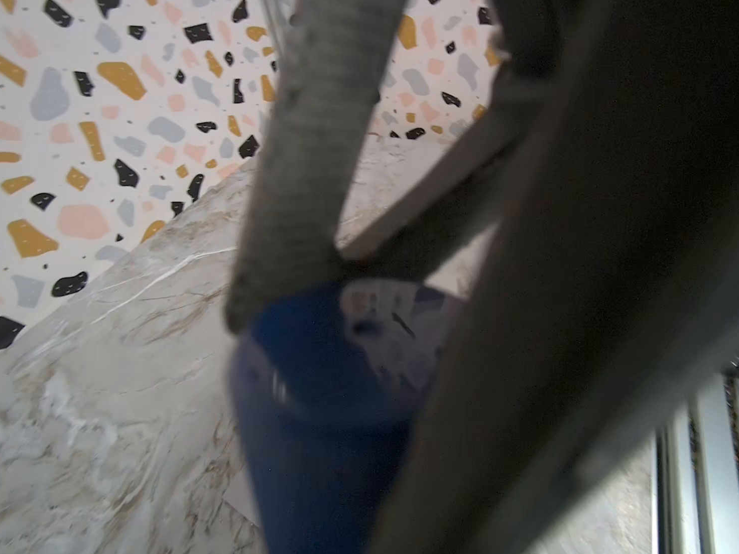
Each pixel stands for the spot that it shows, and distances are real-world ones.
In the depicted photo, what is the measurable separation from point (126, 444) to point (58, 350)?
19.1cm

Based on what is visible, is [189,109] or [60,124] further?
[189,109]

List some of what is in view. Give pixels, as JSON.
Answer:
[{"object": "dark blue cylinder", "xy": [322, 433]}]

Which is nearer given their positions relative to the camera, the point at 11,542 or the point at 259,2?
the point at 11,542

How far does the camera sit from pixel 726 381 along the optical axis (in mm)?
294

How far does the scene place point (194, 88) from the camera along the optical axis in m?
0.62

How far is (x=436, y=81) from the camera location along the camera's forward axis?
66.6cm

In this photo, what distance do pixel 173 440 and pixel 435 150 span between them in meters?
0.58

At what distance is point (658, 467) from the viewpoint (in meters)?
0.26

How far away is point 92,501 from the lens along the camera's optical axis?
308mm

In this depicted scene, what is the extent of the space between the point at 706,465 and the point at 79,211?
0.78m

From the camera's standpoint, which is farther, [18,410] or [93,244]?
[93,244]

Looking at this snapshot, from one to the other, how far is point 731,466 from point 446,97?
647 mm

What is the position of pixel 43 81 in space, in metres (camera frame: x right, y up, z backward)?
(-0.411, 0.232, -0.460)

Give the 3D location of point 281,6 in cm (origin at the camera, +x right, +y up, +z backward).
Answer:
(-17.2, 50.2, -70.7)

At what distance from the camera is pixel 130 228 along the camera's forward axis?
0.58m

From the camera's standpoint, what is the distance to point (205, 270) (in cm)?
50.1

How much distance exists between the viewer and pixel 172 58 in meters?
0.58
